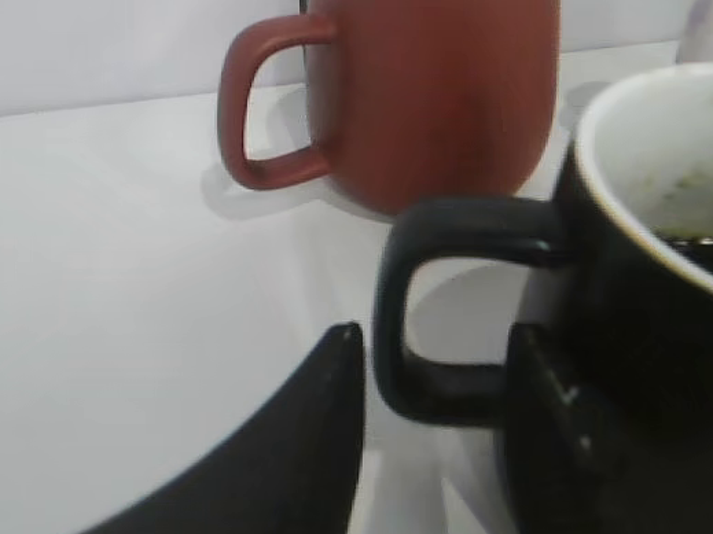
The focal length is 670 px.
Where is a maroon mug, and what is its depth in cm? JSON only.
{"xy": [421, 55], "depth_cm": 19.6}
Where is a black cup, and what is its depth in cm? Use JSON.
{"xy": [694, 338], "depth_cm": 9.0}
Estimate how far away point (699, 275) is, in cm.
8.7
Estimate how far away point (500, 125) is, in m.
0.21
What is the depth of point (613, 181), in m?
0.14
